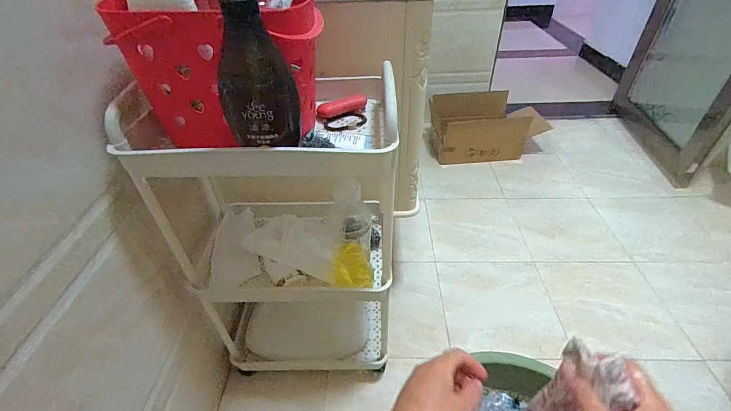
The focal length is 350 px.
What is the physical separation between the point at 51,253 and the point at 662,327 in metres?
1.25

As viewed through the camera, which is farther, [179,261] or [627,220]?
[627,220]

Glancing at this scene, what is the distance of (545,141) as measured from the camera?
149.5 centimetres

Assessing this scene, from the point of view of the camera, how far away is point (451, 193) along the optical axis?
50.38 inches

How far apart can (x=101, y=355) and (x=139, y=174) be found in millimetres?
242

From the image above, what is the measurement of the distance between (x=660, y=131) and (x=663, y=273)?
717mm

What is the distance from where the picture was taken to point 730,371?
30.90 inches

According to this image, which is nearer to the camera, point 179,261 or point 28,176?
point 28,176

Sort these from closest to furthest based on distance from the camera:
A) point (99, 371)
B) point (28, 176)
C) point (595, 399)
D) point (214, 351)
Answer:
point (595, 399) → point (28, 176) → point (99, 371) → point (214, 351)

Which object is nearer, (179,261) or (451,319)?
(179,261)

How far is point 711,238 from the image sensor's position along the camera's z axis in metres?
1.05

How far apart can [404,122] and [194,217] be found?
41.3 cm

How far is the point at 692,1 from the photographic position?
48.26 inches

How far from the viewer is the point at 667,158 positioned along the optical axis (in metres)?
1.31

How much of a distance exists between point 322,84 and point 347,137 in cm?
16.2

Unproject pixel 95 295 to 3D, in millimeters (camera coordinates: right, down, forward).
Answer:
(-343, 115, 442)

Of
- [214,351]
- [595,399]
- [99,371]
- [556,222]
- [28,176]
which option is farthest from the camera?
[556,222]

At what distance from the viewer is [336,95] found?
0.62 m

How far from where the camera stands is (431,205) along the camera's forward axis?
1.22 metres

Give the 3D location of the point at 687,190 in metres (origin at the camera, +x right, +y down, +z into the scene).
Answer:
(1.166, -0.055, 1.257)

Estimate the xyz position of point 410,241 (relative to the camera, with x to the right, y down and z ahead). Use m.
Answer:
(0.139, 0.113, 1.081)

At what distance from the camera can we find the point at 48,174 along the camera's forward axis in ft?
1.25

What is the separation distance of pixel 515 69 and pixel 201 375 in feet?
7.30
